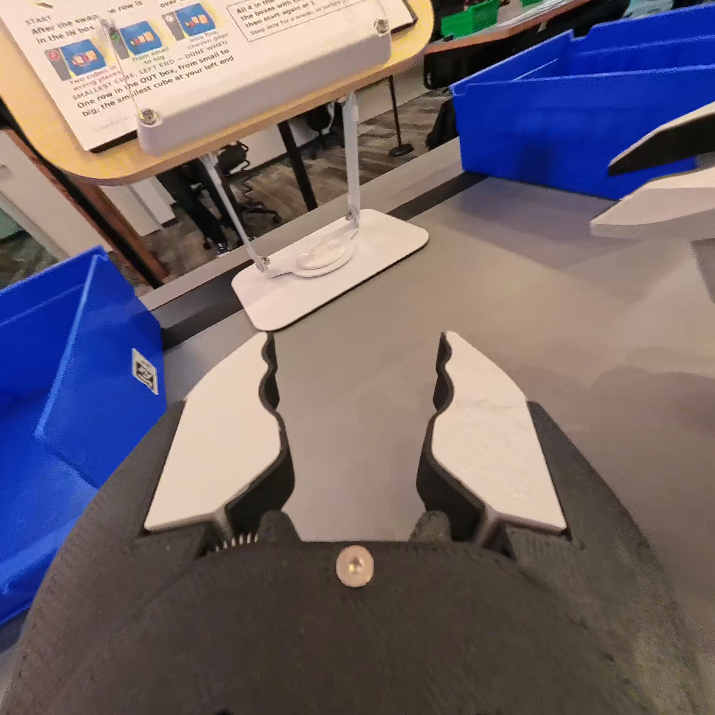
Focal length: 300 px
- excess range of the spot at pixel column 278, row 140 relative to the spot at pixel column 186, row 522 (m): 3.77
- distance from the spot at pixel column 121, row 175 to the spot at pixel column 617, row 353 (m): 0.36
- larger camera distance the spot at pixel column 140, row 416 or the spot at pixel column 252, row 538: spot at pixel column 140, row 416
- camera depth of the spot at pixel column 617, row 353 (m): 0.20
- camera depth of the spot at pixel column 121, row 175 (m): 0.21
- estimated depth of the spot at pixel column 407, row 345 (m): 0.25
